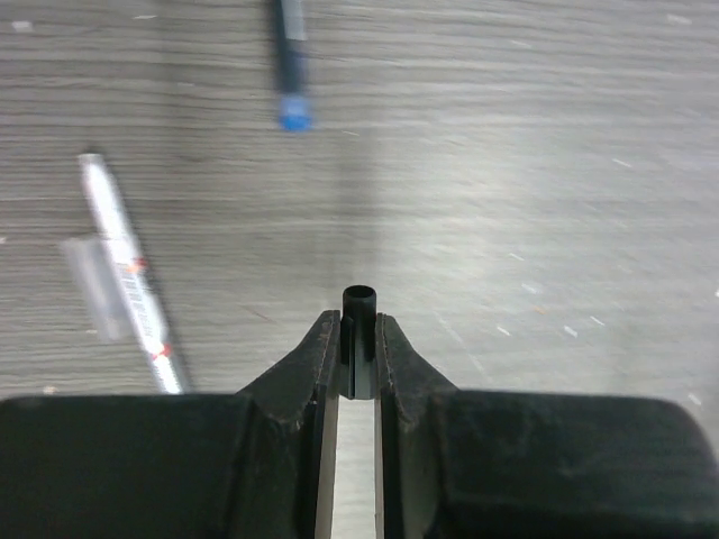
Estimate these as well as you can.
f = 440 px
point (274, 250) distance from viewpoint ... 17.2 cm.
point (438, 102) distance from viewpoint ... 16.0 cm.
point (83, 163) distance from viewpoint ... 15.0 cm.
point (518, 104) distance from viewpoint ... 16.4 cm.
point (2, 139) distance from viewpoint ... 14.4 cm.
